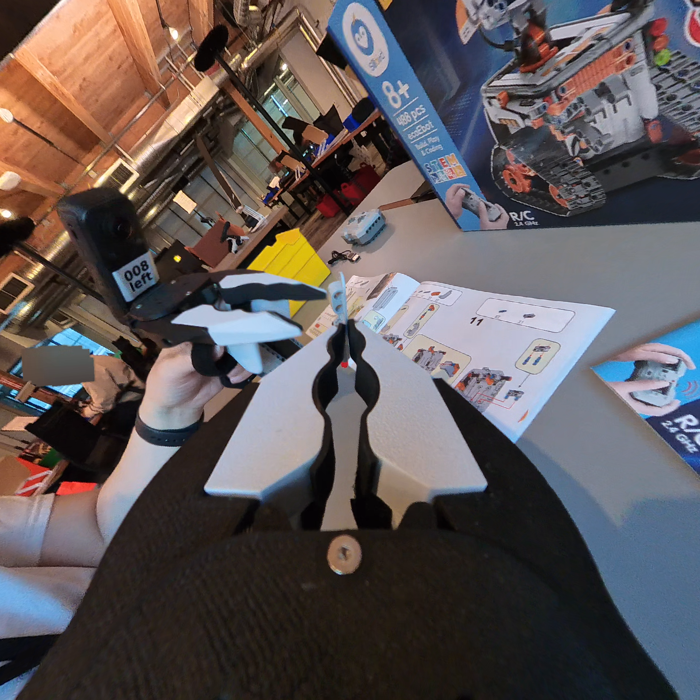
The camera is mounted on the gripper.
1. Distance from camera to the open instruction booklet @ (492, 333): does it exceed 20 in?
No
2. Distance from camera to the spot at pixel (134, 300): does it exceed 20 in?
No
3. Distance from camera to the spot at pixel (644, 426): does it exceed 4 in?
Yes
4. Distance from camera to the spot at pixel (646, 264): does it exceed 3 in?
Yes
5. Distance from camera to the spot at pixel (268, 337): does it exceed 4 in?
Yes
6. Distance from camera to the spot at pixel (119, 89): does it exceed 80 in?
Yes
